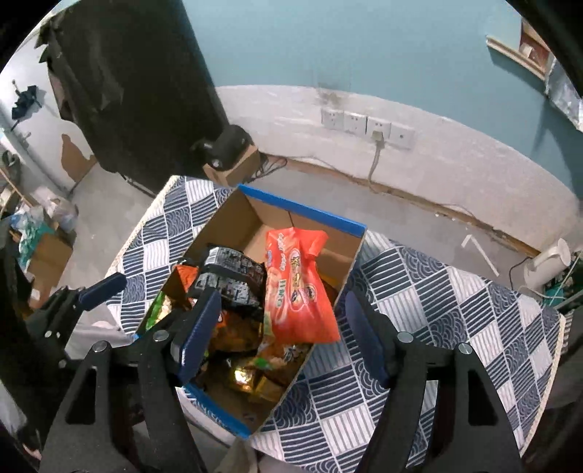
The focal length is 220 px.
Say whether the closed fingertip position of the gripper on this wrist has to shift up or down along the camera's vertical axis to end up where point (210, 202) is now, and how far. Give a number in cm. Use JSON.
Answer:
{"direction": "up", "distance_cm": 11.8}

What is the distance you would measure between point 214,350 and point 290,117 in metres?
0.85

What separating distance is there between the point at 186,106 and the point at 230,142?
0.883 feet

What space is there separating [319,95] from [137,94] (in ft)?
2.18

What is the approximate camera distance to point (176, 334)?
0.250 ft

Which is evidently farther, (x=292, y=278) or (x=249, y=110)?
(x=249, y=110)

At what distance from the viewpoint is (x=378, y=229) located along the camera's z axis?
82.1 centimetres

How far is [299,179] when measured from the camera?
1014mm

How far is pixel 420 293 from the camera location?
1.036 feet

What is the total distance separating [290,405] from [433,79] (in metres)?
0.82

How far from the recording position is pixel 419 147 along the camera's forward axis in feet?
2.06

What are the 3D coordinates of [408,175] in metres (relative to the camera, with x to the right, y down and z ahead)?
(0.491, -0.235, 0.756)

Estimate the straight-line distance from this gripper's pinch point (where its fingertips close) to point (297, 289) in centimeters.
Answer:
11.4

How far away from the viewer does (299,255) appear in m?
0.25

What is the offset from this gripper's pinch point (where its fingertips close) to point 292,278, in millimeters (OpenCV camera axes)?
(11, 12, 128)

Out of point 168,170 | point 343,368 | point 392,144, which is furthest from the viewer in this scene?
point 168,170

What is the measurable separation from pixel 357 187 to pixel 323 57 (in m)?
0.56

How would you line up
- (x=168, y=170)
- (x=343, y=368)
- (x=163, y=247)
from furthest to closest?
1. (x=168, y=170)
2. (x=163, y=247)
3. (x=343, y=368)

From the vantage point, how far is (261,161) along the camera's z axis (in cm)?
111.4

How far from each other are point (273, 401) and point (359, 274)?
0.25 m

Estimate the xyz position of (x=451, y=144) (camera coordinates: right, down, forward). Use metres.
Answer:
(0.558, -0.300, 0.540)

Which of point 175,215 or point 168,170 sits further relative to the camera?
point 168,170

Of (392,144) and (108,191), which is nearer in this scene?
(392,144)

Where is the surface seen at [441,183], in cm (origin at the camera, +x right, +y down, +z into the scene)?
(60.7, -20.1, 68.2)

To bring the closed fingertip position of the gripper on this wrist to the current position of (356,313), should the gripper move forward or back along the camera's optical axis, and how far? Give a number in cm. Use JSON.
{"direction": "back", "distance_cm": 3.1}

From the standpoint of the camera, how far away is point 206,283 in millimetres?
241

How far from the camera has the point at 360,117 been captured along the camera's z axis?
0.67 meters
